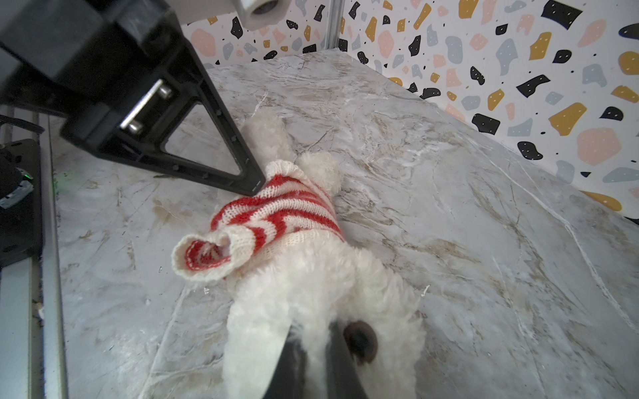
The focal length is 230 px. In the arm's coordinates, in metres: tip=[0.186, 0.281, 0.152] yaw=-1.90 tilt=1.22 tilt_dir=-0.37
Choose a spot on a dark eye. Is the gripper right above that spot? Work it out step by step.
Dark eye: at (360, 337)
Spot straight below the gripper: (311, 324)
Gap right in the image ≈ 0.019 m
Gap up in the image ≈ -0.006 m
Image right, in the arm's axes = (cos(yaw), sin(yaw)) = (cos(-1.90), sin(-1.90)) = (-0.323, -0.946)
Image up, in the arm's axes = (-sin(yaw), cos(yaw)) = (0.946, -0.323)
Move = gap right × image right + gap up × image up = 0.019 × (-0.323, -0.946) + (-0.006) × (0.946, -0.323) = (-0.012, -0.016) m
Goal = tip + move = (0.186, 0.281) + (-0.012, -0.016) = (0.174, 0.265) m
Distance to move = √((-0.012)² + (-0.016)²) = 0.02000 m
Lined up (within 0.02 m)? 0.02000 ≥ 0.02, so no
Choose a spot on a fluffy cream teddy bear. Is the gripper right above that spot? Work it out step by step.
Fluffy cream teddy bear: at (305, 283)
Spot straight below the gripper: (311, 324)
Gap right in the image ≈ -0.003 m
Gap up in the image ≈ 0.012 m
Image right, in the arm's axes = (cos(yaw), sin(yaw)) = (cos(-1.90), sin(-1.90)) = (-0.323, -0.946)
Image up, in the arm's axes = (-sin(yaw), cos(yaw)) = (0.946, -0.323)
Move = gap right × image right + gap up × image up = -0.003 × (-0.323, -0.946) + 0.012 × (0.946, -0.323) = (0.012, -0.001) m
Goal = tip + move = (0.186, 0.281) + (0.012, -0.001) = (0.198, 0.280) m
Distance to move = √(0.012² + (-0.001)²) = 0.012 m
Lined up (within 0.02 m)? 0.012 < 0.02, so yes
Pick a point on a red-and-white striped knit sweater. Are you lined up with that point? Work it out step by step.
Red-and-white striped knit sweater: at (291, 206)
Spot straight below the gripper: (311, 324)
Gap right in the image ≈ -0.012 m
Gap up in the image ≈ 0.072 m
Image right, in the arm's axes = (cos(yaw), sin(yaw)) = (cos(-1.90), sin(-1.90)) = (-0.323, -0.946)
Image up, in the arm's axes = (-sin(yaw), cos(yaw)) = (0.946, -0.323)
Move = gap right × image right + gap up × image up = -0.012 × (-0.323, -0.946) + 0.072 × (0.946, -0.323) = (0.072, -0.012) m
Goal = tip + move = (0.186, 0.281) + (0.072, -0.012) = (0.258, 0.269) m
Distance to move = √(0.072² + (-0.012)²) = 0.073 m
Lined up (within 0.02 m)? 0.073 ≥ 0.02, so no
